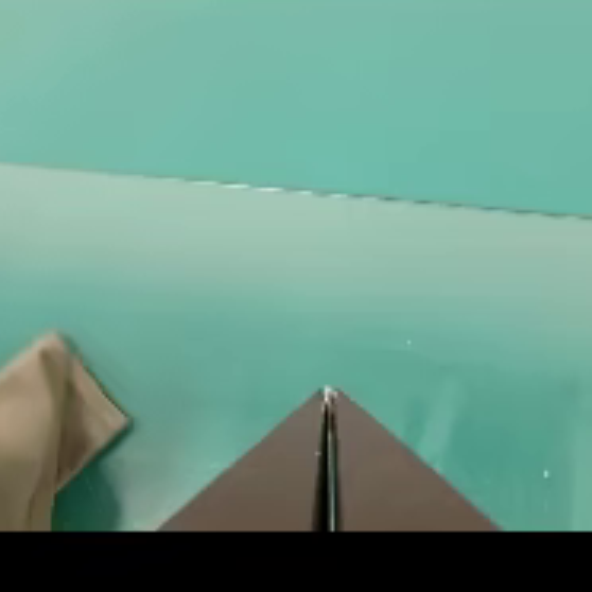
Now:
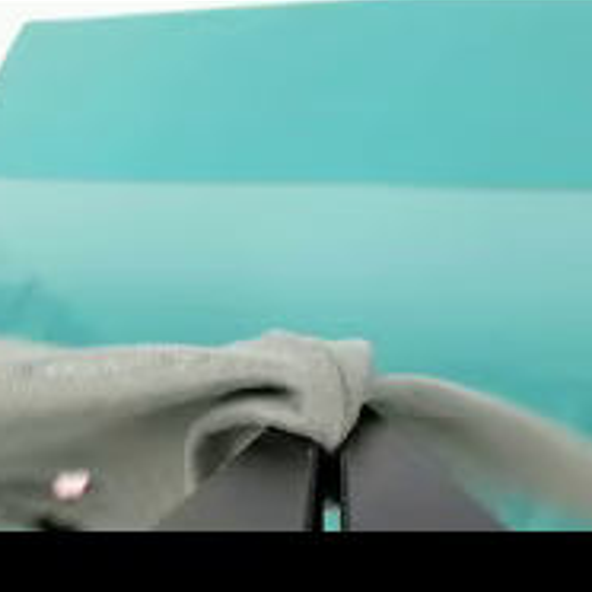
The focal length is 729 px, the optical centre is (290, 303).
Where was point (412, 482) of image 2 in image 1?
on the gripper
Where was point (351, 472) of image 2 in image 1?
on the gripper
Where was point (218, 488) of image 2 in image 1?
on the gripper
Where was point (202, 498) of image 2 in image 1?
on the gripper
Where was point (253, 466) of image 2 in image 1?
on the gripper
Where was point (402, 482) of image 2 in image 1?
on the gripper
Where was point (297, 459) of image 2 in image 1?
on the gripper
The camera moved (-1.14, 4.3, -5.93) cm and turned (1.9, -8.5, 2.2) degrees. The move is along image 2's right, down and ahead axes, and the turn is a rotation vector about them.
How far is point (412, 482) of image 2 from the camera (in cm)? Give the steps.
Same point in image 1: it moves with the camera, so can't triangulate
Estimated depth ≈ 11.7 cm
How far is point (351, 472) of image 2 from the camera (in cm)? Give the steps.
Same point in image 1: it moves with the camera, so can't triangulate
Estimated depth ≈ 13.1 cm
